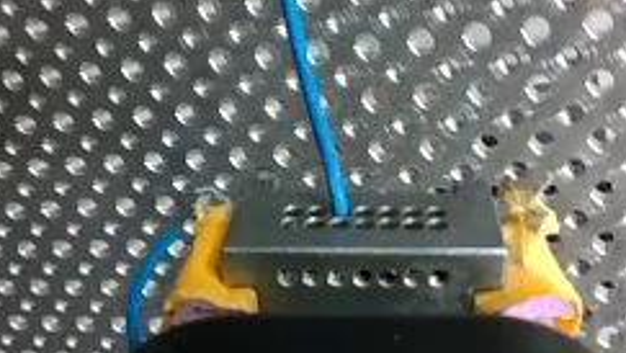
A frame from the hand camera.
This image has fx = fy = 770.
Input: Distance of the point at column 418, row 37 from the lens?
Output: 27.5 cm
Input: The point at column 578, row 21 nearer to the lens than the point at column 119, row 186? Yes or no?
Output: yes
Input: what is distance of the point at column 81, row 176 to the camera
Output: 34.9 cm
